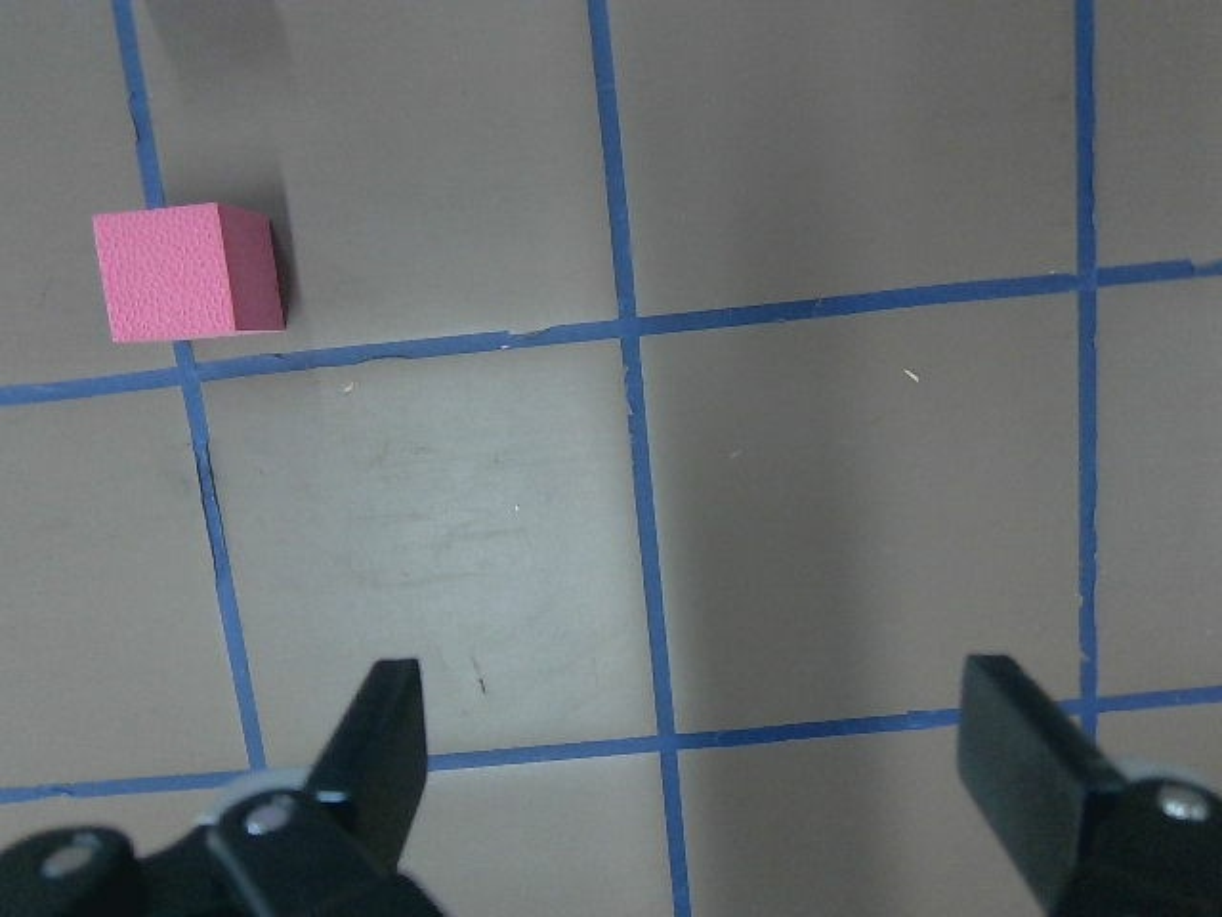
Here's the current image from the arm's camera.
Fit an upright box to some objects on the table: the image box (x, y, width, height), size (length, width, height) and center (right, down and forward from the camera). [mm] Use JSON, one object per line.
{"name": "pink foam block", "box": [94, 203, 190, 139], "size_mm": [64, 59, 60], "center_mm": [-203, -91, 445]}

